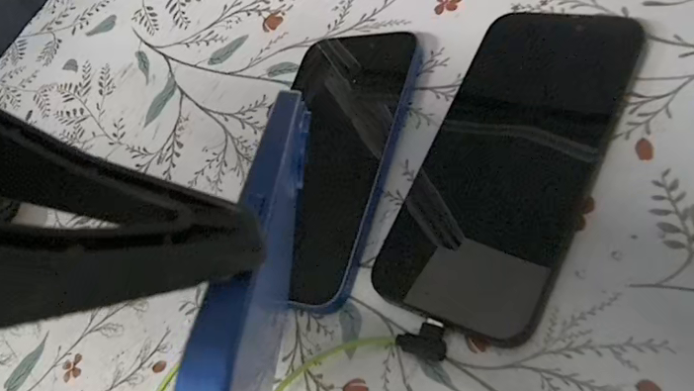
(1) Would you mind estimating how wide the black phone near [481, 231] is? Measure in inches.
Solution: Close to 2.7 inches.
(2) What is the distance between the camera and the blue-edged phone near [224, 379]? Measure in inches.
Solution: The blue-edged phone near [224, 379] sits about 3.5 inches away.
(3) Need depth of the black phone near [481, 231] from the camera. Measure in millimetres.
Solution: 272 millimetres.
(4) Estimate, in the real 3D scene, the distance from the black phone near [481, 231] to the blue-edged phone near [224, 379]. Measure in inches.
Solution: roughly 8.0 inches
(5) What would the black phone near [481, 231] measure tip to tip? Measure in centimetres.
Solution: It's about 14.6 centimetres long.
